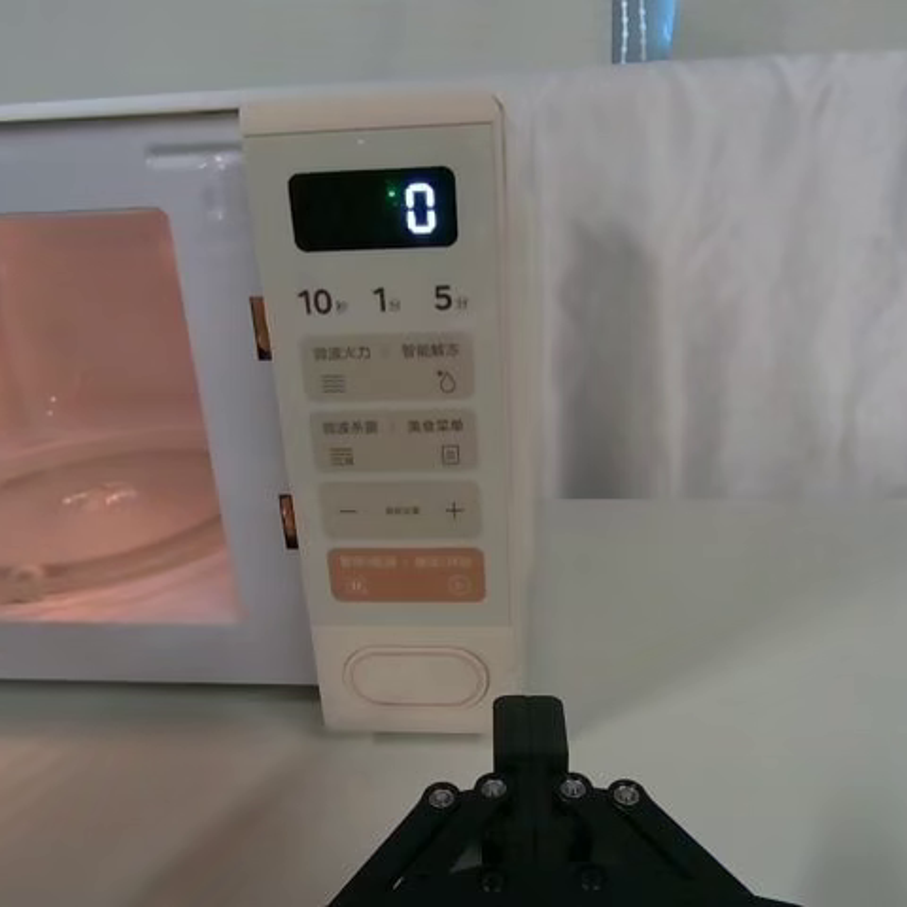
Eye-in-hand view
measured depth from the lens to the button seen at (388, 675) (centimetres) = 30
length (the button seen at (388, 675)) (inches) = 2
